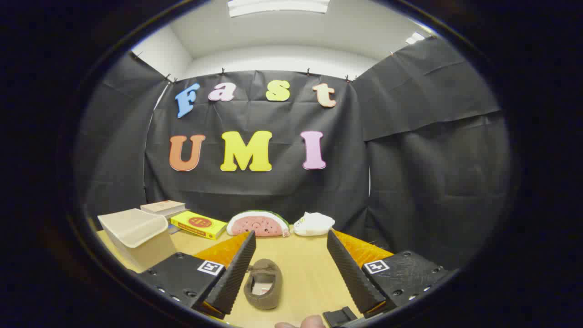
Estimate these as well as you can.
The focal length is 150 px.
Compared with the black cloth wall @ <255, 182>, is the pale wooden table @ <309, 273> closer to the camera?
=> Yes.
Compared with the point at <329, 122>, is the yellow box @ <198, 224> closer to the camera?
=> Yes.
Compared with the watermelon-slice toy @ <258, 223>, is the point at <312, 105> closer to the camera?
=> No.
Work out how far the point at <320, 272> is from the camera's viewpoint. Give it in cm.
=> 33.0 centimetres.
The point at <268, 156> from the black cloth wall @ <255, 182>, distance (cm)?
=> 21.6 centimetres.
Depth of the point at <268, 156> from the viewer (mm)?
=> 975 millimetres.
